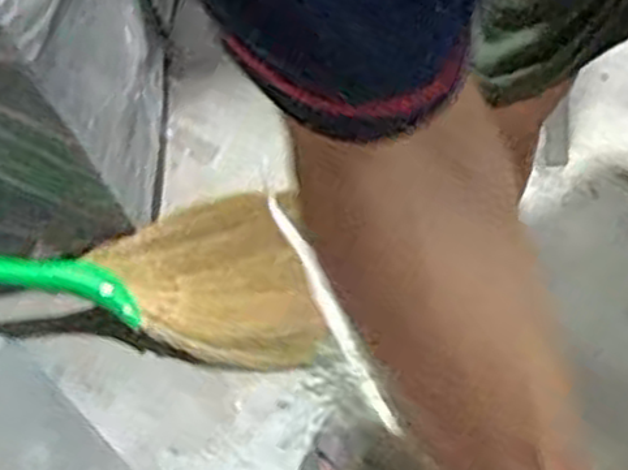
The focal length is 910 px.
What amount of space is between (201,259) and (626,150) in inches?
24.21

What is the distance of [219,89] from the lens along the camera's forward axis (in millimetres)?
1513

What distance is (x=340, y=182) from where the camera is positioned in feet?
1.089

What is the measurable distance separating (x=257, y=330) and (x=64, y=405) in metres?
0.269

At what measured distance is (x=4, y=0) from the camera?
0.990m

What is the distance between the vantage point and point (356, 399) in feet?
3.558

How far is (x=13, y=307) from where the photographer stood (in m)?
1.331

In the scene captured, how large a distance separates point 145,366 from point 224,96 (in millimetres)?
491

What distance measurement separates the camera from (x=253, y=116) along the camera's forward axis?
4.990ft

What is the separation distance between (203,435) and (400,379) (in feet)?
2.823

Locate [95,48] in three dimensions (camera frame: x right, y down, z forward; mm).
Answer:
(-271, -233, 1250)

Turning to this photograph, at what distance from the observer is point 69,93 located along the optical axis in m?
1.152

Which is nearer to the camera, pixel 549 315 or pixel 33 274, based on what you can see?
pixel 549 315

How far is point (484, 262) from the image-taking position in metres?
0.340

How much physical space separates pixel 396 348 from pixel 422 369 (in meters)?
0.013

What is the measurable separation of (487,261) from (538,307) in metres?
0.027

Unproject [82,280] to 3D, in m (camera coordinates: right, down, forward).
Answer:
(-0.291, 0.062, 1.230)

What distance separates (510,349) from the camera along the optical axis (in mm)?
335

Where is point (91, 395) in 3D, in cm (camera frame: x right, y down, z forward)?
(-28.5, 21.2, 123.1)
